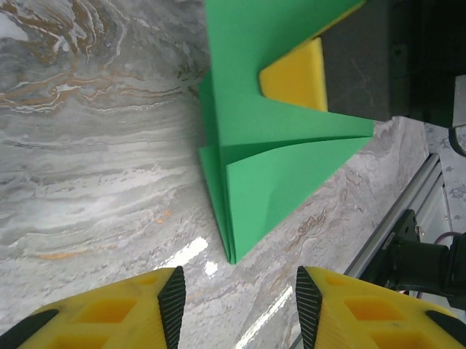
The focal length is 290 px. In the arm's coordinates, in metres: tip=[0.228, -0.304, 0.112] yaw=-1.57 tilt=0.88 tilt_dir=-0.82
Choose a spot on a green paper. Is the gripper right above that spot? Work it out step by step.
Green paper: at (271, 152)
Going straight down, the gripper lands at: (128, 248)
Gap right in the picture ≈ 0.063 m
Gap up in the picture ≈ 0.057 m
Picture right, in the arm's axes = (cos(yaw), sin(yaw)) = (cos(-1.57), sin(-1.57)) = (0.001, -1.000)
Picture up, in the arm's axes = (-sin(yaw), cos(yaw)) = (1.000, 0.001)
Move = gap right × picture right + gap up × picture up = 0.063 × (0.001, -1.000) + 0.057 × (1.000, 0.001) = (0.057, -0.063) m
Goal = tip + move = (0.228, -0.304) + (0.057, -0.063) = (0.285, -0.367) m
Distance to move = √(0.057² + (-0.063)²) = 0.085 m
Lined up (within 0.02 m)? 0.085 ≥ 0.02, so no
